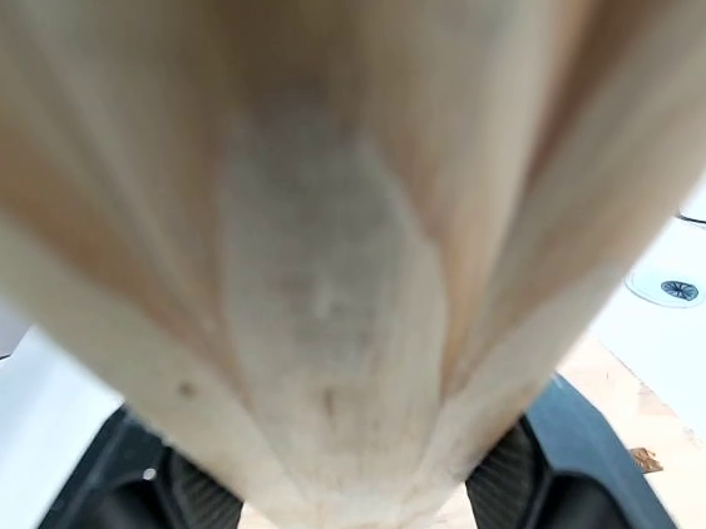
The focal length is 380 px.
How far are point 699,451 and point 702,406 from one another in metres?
0.039

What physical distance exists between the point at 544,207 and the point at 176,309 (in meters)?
0.042

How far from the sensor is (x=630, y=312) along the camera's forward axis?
1.086 feet

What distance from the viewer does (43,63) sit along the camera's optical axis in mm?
33

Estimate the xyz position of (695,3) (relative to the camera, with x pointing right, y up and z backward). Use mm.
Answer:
(30, 23, -33)

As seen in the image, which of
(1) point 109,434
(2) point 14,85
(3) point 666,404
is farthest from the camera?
(3) point 666,404

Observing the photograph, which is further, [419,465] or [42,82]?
[419,465]

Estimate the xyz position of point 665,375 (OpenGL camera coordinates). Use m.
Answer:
(0.223, -0.080, -0.270)

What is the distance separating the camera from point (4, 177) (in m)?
0.036

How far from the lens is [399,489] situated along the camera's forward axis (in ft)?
0.219

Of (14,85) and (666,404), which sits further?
(666,404)

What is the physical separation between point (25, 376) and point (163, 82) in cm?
42.3

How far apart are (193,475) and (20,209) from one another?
0.147ft

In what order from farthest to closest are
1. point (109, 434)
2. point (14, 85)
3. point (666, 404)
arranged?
point (666, 404) > point (109, 434) > point (14, 85)

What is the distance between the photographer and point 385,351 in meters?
0.049

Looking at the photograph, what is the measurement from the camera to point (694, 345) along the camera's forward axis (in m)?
0.291

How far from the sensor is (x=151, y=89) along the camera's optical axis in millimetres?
34

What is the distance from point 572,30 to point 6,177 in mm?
52

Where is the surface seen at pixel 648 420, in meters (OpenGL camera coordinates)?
(0.191, -0.101, -0.242)

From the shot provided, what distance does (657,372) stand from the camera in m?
0.273

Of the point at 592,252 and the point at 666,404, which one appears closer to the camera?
the point at 592,252

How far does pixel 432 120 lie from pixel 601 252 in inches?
1.03

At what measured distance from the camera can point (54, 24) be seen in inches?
1.23
